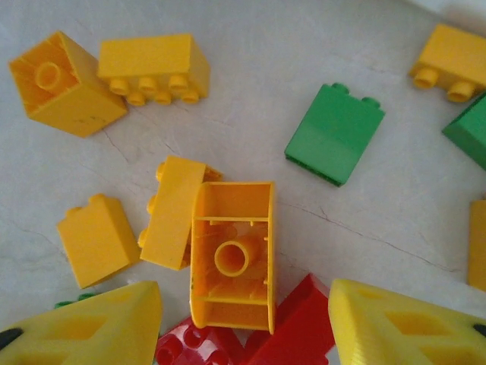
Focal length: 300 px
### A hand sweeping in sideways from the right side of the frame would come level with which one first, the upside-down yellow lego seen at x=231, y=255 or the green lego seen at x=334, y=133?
the green lego

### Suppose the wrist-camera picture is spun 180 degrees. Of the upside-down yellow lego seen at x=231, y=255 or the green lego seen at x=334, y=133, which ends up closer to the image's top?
the upside-down yellow lego

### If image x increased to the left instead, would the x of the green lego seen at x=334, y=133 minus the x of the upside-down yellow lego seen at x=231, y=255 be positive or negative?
negative

